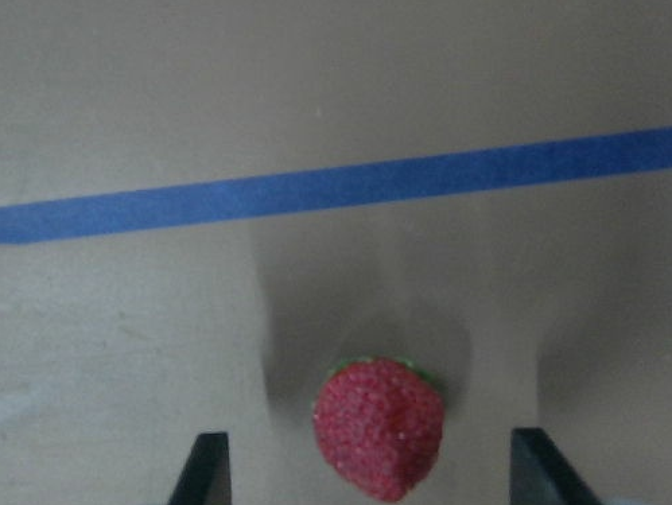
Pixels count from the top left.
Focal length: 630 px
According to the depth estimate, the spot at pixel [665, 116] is 147 mm from the camera.
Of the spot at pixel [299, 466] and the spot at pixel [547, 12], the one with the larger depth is the spot at pixel [299, 466].
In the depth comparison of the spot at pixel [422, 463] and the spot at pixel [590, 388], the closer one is the spot at pixel [422, 463].
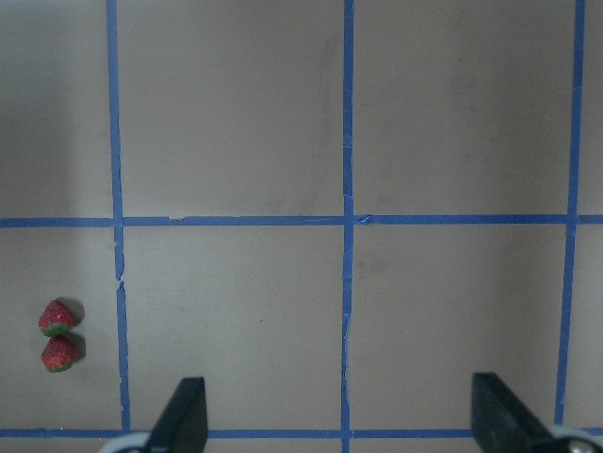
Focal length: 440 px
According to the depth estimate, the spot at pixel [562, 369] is 475 mm from the camera.
